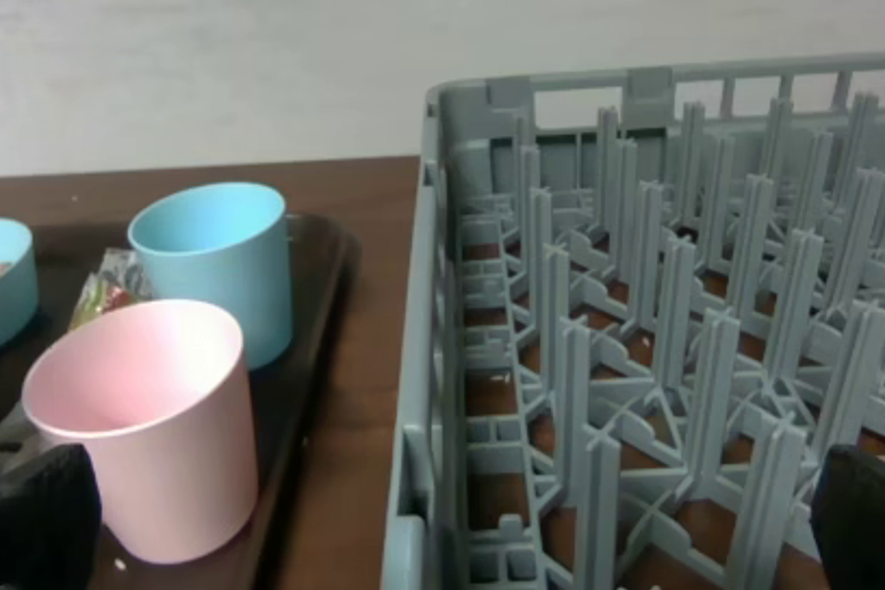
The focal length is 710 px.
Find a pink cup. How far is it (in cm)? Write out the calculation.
Pixel: (135, 389)
Endpoints: (96, 319), (244, 522)
Size in pixels = √((244 - 96)² + (522 - 319)²) = 251 px
Physical size ≈ 10.0 cm
Depth = focal length · physical size / size in pixels = 710 · 10.0 / 251 = 28.3 cm
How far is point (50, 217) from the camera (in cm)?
56.5
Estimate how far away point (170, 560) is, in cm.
27.1
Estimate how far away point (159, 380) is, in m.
0.294
